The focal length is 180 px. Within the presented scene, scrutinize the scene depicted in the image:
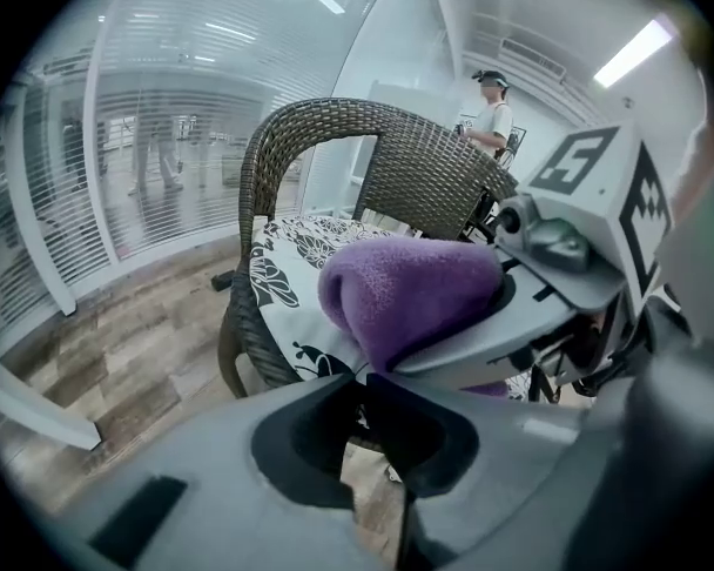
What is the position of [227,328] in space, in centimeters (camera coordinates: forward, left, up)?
(15.2, 12.9, -4.2)

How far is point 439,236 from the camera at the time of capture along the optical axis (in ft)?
1.349

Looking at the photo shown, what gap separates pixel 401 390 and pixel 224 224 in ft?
3.684

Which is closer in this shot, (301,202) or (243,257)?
(243,257)

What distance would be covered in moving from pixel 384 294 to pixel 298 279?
110 mm

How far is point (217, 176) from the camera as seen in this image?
2.156 feet

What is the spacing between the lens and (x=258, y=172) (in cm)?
18.5

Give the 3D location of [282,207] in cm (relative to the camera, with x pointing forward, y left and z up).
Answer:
(107.1, 49.1, 51.4)

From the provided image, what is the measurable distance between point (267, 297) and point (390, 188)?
378 millimetres

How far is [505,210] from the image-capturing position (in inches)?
3.41

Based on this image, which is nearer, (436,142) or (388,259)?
(388,259)

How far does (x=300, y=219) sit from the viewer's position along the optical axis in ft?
0.908

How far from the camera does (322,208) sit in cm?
136.3

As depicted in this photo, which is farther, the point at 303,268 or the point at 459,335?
the point at 303,268

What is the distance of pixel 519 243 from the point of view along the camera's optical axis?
8.4 cm

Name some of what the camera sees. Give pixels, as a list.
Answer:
- standing person (493, 102)

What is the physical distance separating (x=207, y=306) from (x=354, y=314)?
670mm

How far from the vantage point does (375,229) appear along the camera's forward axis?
0.392 metres
